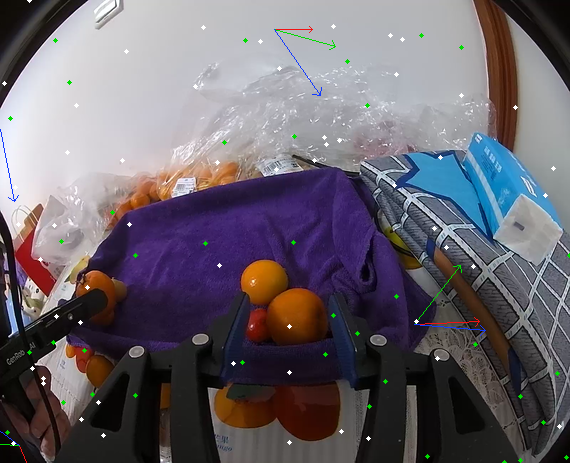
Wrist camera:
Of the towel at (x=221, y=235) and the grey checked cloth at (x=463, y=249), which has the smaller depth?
The grey checked cloth
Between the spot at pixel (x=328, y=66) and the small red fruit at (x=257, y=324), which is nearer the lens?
The small red fruit at (x=257, y=324)
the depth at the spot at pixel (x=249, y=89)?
11.9 inches
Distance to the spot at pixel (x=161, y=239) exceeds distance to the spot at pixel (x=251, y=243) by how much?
1.5 inches
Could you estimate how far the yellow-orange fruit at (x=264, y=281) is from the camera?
5.9 inches
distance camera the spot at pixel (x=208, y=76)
11.3 inches
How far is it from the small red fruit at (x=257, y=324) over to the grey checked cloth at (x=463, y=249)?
5.8 inches
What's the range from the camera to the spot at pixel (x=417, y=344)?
4.7 inches
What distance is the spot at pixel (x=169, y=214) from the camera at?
10.8 inches
